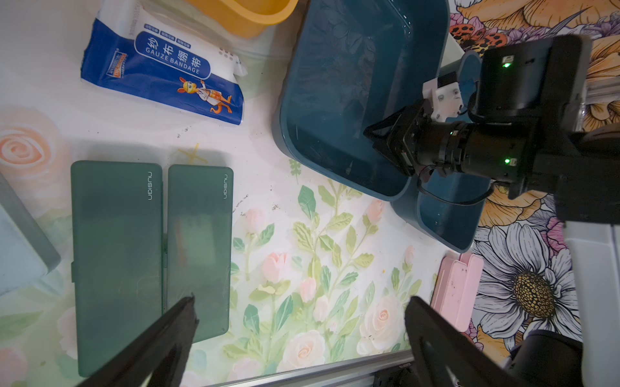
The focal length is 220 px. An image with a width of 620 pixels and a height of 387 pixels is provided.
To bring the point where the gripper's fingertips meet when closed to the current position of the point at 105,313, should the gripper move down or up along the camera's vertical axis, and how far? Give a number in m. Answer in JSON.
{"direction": "down", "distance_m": 0.063}

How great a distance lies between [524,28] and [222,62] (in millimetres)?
636

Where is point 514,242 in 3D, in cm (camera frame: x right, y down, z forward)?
(61.4, 15.0, 63.1)

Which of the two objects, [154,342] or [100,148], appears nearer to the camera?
[154,342]

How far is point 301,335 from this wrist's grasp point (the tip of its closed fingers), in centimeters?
31.7

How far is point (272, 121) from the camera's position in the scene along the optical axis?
0.301 meters

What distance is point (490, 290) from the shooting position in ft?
2.138

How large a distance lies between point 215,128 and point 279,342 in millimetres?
312

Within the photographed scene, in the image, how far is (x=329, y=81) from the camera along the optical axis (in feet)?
1.120

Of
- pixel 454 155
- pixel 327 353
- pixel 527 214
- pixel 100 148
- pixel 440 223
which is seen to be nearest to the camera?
pixel 100 148

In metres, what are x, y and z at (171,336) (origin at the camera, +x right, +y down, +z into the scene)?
(-0.045, 0.048, 0.075)

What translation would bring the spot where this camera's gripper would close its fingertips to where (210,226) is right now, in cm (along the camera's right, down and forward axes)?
(-10.7, -0.8, 15.6)

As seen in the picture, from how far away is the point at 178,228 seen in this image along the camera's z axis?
23.5cm

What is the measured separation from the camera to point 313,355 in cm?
37.5

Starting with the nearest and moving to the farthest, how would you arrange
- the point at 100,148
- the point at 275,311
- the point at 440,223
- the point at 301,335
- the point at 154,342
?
1. the point at 154,342
2. the point at 100,148
3. the point at 275,311
4. the point at 301,335
5. the point at 440,223

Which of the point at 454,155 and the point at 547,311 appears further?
the point at 547,311

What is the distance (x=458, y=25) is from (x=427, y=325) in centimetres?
64.7

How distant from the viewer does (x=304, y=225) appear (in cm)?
34.3

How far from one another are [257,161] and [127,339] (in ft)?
0.739

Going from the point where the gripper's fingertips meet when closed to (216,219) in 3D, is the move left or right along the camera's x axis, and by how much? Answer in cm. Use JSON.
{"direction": "left", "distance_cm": 10.1}

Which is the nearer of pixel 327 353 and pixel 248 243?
pixel 248 243

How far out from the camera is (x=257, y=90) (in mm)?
288

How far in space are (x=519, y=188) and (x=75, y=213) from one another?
1.425 ft

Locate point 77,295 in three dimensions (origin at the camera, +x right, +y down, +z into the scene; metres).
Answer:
(-0.205, 0.092, 0.198)

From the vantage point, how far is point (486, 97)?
0.234m

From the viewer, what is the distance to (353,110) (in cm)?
37.0

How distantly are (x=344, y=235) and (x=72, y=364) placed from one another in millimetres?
360
